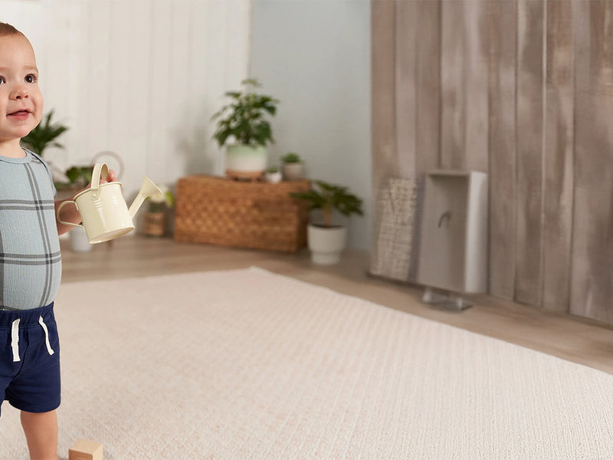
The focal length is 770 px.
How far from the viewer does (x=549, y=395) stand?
64.9 inches

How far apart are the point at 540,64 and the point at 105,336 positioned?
4.86 ft

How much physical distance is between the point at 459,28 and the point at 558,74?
16.4 inches

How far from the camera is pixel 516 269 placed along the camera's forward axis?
249 centimetres

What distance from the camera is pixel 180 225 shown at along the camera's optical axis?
3929mm

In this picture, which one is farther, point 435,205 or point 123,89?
point 123,89

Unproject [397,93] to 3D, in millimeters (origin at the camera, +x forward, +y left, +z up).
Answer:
(2811, -323, 490)

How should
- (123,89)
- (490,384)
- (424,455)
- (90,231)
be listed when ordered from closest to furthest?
(90,231) < (424,455) < (490,384) < (123,89)

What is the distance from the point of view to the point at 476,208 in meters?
2.51

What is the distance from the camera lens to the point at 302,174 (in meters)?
3.97

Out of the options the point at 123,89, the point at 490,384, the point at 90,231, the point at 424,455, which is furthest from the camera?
the point at 123,89

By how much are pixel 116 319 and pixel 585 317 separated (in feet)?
4.56

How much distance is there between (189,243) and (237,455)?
263cm

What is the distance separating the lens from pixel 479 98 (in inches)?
99.9

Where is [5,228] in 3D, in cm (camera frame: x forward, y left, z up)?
(100, 40, 0)

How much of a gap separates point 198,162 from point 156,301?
79.4 inches

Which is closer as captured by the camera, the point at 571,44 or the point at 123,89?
the point at 571,44

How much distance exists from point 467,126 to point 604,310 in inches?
28.8

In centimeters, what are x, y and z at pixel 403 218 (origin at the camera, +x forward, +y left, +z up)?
(281, -34, 4)

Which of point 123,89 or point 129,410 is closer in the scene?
point 129,410

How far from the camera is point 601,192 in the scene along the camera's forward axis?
2.22 metres

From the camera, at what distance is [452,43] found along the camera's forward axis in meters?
2.60

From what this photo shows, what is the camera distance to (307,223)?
378cm
